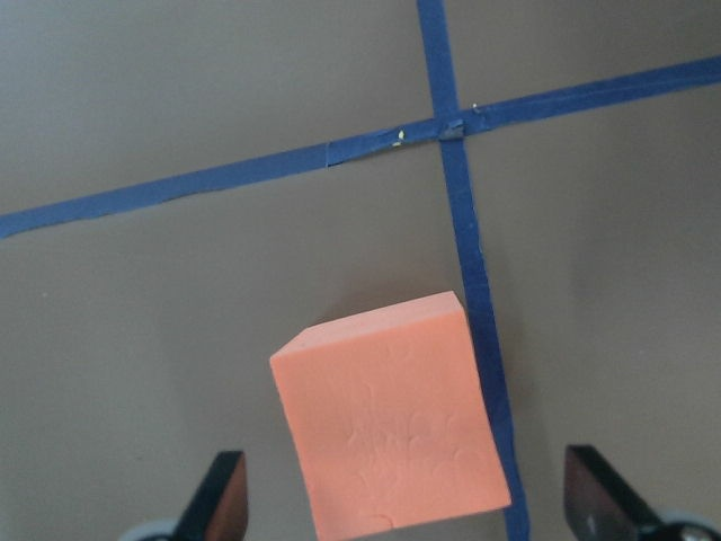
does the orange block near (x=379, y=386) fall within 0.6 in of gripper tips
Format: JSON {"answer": false}
